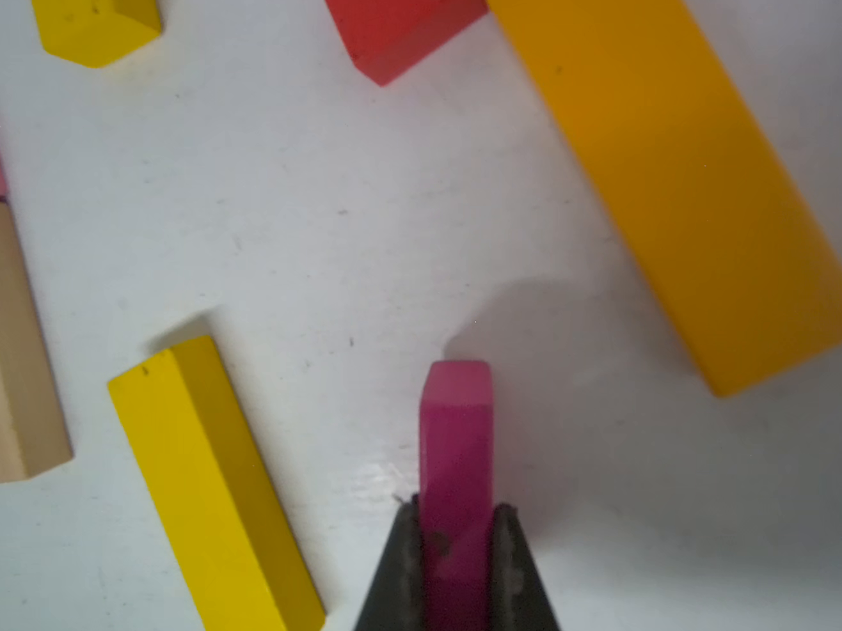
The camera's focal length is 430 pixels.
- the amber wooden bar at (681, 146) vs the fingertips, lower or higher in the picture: higher
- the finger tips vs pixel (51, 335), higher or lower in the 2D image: lower
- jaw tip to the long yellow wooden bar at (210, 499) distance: 77 mm
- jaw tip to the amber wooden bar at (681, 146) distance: 86 mm
